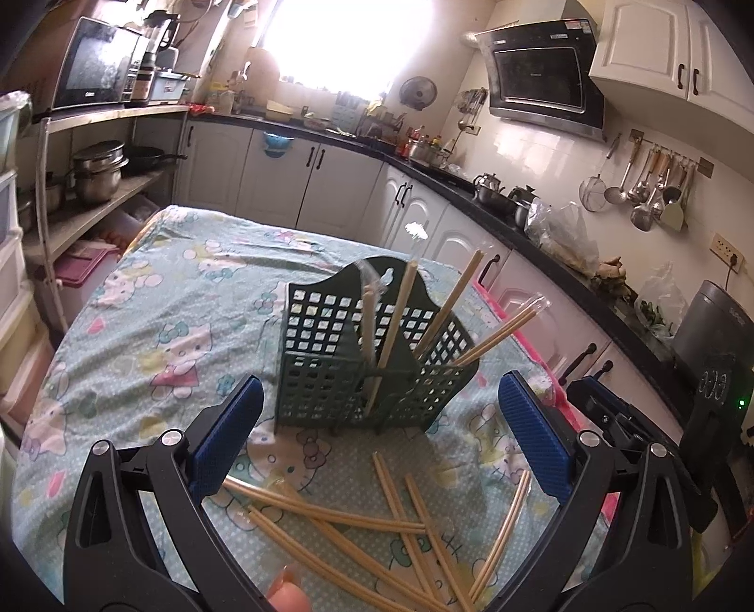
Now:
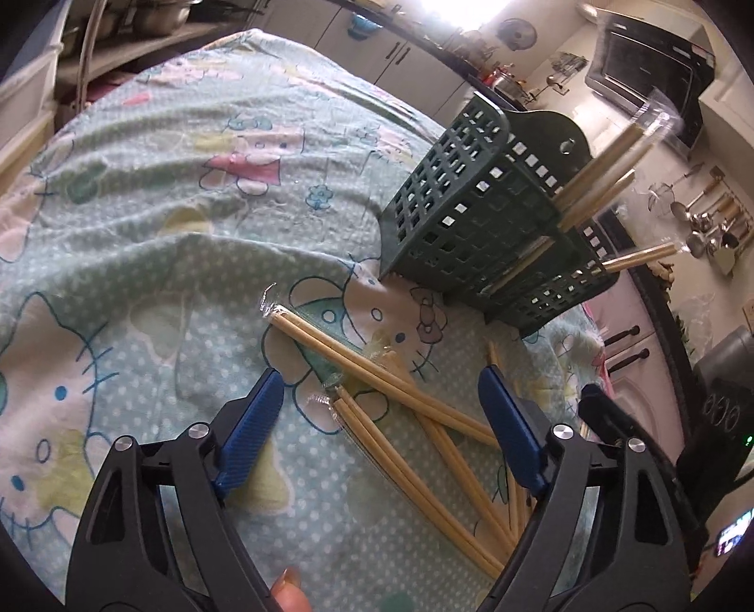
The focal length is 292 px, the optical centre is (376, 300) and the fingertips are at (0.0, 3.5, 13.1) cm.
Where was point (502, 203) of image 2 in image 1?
[316, 373]
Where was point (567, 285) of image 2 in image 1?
[427, 390]
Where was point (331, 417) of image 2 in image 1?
[247, 522]
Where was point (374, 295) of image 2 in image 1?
[267, 447]
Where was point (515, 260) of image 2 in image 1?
[359, 396]
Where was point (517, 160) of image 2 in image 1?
[348, 311]
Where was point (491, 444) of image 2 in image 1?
[377, 528]
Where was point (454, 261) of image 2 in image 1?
[315, 410]
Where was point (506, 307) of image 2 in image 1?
[385, 420]
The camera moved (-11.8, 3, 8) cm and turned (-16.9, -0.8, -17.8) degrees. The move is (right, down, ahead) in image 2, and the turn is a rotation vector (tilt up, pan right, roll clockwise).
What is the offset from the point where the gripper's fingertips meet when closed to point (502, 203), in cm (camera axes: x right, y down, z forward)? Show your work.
Same point in image 1: (316, 373)
Lens distortion: too large to triangulate
Estimated depth: about 14.2 cm
Right of the camera: about 6.9 cm
Down from the camera: about -5.3 cm
Offset = (right, down, depth) - fingertips = (6.9, -5.3, 14.2) - (0.0, 3.5, 13.1) = (6.9, -8.8, 1.1) cm
Would the fingertips close on that exact spot? no
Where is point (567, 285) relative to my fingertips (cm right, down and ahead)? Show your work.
Same point in image 1: (427, 390)
Lens distortion: too large to triangulate
Estimated depth: about 19.8 cm
Right of the camera: about 15.4 cm
Down from the camera: about -1.2 cm
Offset = (right, down, depth) - fingertips = (15.4, -1.2, 19.8) - (0.0, 3.5, 13.1) = (15.4, -4.7, 6.7) cm
Would the fingertips close on that exact spot? no
